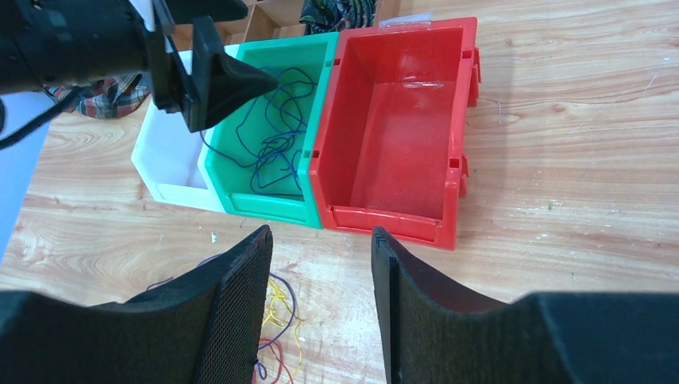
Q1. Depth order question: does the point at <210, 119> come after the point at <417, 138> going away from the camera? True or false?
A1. false

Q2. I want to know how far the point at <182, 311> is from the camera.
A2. 6 centimetres

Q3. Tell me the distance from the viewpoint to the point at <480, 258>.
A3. 29 centimetres

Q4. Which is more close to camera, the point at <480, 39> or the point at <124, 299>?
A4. the point at <480, 39>

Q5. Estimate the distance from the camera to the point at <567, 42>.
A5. 31 centimetres

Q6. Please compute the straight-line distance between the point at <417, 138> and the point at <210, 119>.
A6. 19 centimetres

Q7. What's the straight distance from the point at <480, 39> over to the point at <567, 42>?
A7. 8 centimetres

